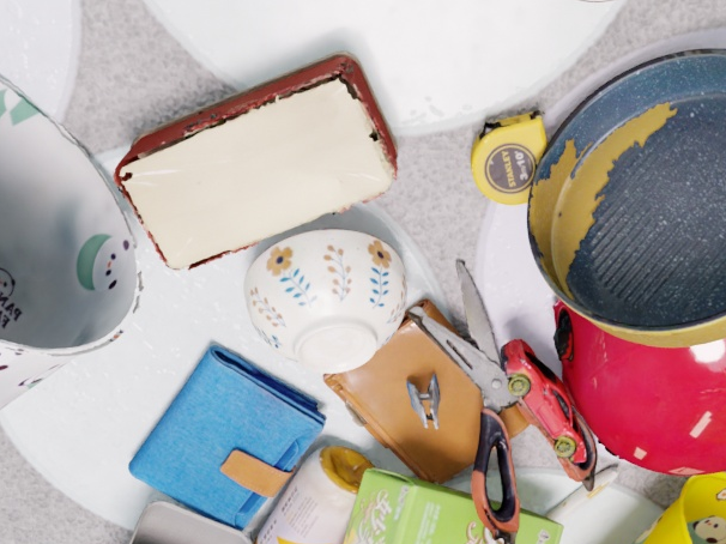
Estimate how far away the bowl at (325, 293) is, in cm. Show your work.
Edges: (244, 295), (406, 295)
Real span ≈ 11.2 cm
Apparent span = 406 - 244 = 162 px
Focal length ≈ 1100 px
Depth = focal length * real span / apparent span = 1100 * 11.2 / 162 = 76.0 cm
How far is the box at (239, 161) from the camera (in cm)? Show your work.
Edges: (134, 214), (383, 114)
Real span ≈ 17.4 cm
Apparent span = sqrt((383 - 134)^2 + (214 - 114)^2) = 268 px
Depth = focal length * real span / apparent span = 1100 * 17.4 / 268 = 71.4 cm
